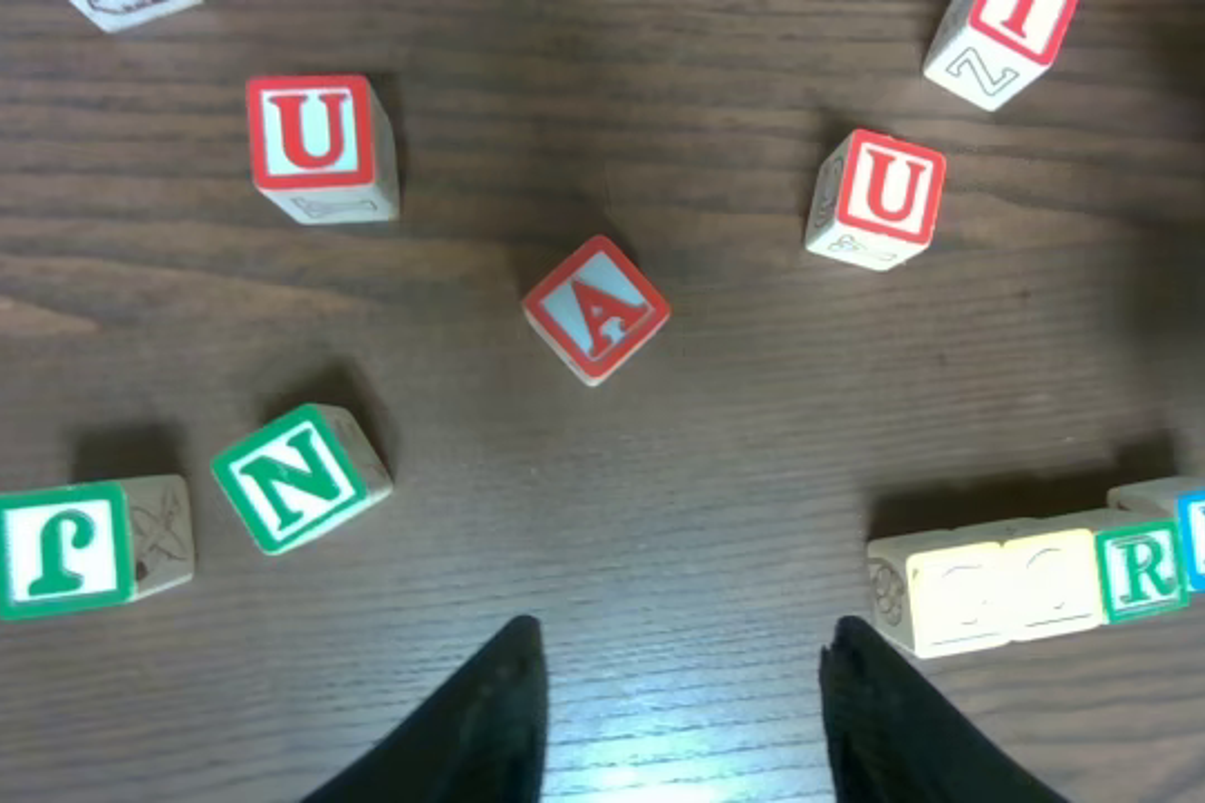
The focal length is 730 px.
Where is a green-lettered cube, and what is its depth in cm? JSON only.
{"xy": [304, 476], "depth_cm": 18.3}
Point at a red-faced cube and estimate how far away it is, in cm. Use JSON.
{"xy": [596, 311], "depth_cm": 19.6}
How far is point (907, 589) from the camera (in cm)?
20.8
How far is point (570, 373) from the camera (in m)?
0.225
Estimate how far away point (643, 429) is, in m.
0.227
